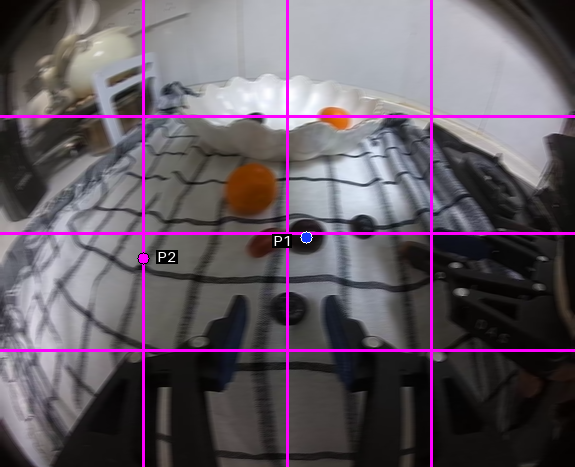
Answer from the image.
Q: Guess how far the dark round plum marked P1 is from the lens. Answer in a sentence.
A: It's about 15.9 centimetres away.
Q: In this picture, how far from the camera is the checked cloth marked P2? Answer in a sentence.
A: I'd estimate 16.2 centimetres.
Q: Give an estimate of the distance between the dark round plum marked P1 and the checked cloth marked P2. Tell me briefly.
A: ~13.8 centimetres
